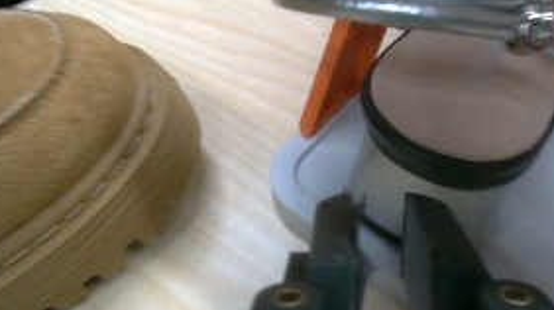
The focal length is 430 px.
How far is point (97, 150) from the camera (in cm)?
12.2
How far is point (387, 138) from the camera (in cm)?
10.6
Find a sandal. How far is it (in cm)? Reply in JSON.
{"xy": [492, 93], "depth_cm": 11.1}
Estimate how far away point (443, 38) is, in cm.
12.3
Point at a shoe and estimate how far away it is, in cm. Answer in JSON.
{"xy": [59, 122], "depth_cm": 11.5}
